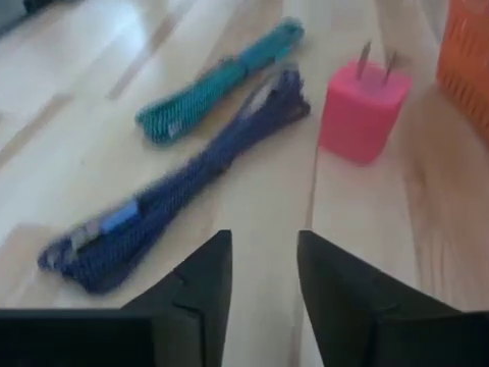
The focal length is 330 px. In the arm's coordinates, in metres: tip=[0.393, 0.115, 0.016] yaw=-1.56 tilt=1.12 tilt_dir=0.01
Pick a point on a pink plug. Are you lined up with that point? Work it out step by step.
Pink plug: pixel (363, 110)
Spot straight below the gripper: (260, 286)
Gap right in the picture: about 0.050 m
Gap up in the picture: about 0.073 m
Picture right, in the arm's axes = (cos(yaw), sin(yaw)) = (cos(-1.56), sin(-1.56)) = (0.011, -1.000)
Picture up, in the arm's axes = (-sin(yaw), cos(yaw)) = (1.000, 0.011)
Move = gap right * picture right + gap up * picture up = 0.050 * (0.011, -1.000) + 0.073 * (1.000, 0.011) = (0.074, -0.049) m
Goal = tip + move = (0.393, 0.115) + (0.074, -0.049) = (0.467, 0.066) m
Length of the move = sqrt(0.074^2 + (-0.049)^2) = 0.089 m
Lined up (within 0.02 m)? 0.089 >= 0.02, so no
